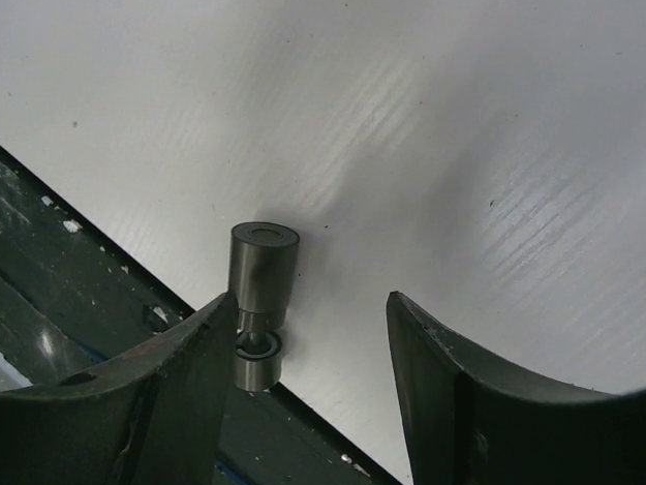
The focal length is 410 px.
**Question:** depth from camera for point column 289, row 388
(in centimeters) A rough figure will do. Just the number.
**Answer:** 20

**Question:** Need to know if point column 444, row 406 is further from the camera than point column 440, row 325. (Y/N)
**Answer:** N

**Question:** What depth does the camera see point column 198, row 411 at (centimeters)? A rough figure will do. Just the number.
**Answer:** 10

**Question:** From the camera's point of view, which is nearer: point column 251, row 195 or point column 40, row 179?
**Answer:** point column 251, row 195

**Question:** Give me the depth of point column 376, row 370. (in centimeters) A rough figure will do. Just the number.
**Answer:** 18

